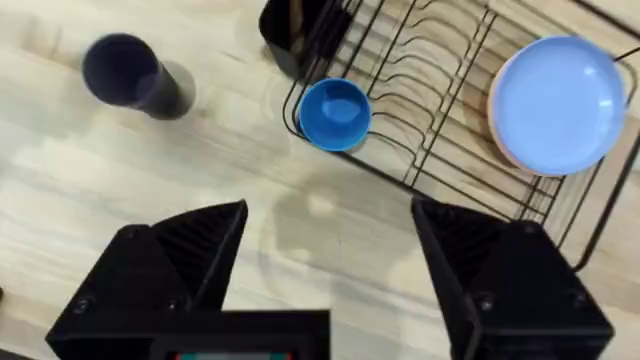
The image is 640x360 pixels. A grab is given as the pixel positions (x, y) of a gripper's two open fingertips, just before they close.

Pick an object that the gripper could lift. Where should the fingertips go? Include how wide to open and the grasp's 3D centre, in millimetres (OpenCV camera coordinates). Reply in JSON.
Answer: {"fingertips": [[116, 113], [159, 47]], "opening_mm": 90, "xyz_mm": [-213, -108, 418]}

